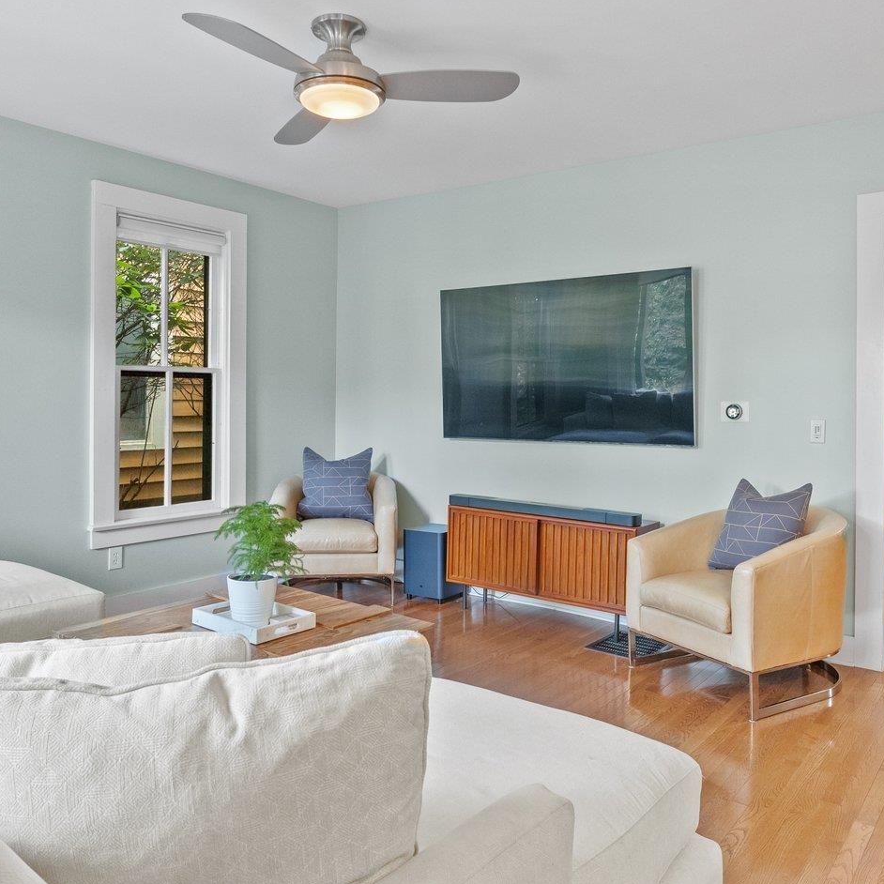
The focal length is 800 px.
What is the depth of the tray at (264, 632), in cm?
296.4
